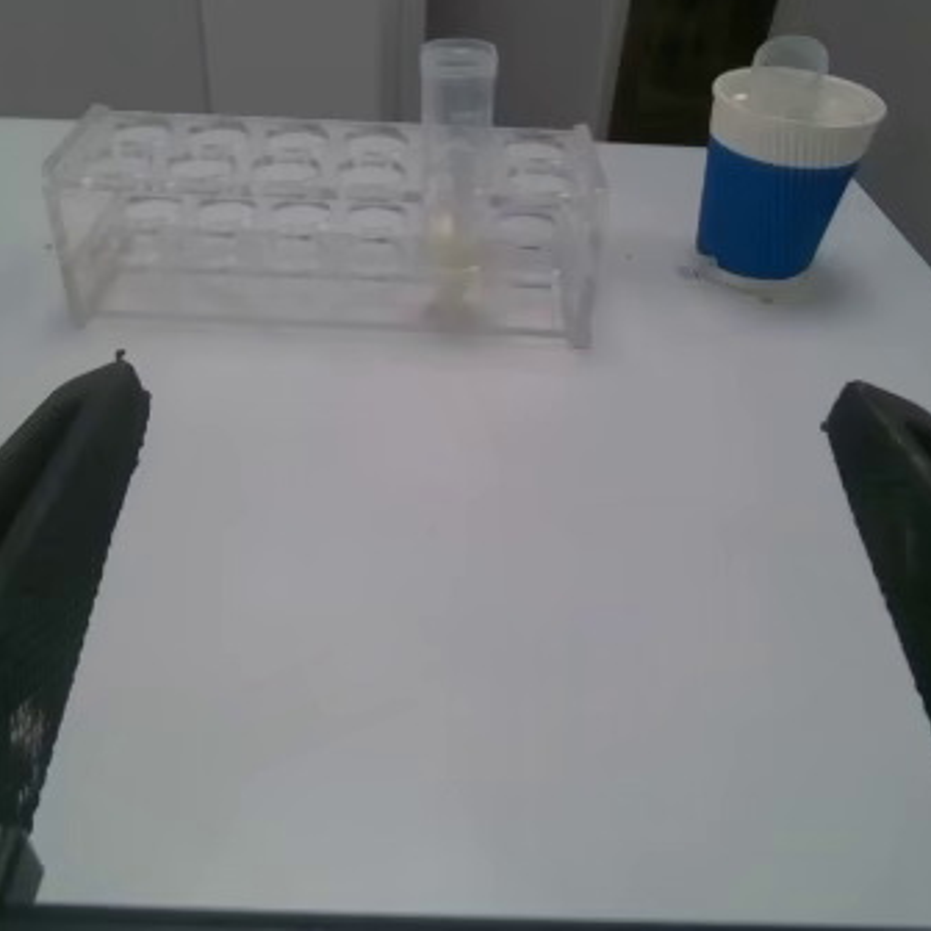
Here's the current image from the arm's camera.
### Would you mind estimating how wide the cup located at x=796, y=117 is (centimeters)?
It's about 6.9 cm across.

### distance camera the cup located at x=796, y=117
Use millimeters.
406 mm, roughly.

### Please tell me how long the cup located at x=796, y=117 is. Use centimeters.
Approximately 11.5 cm.

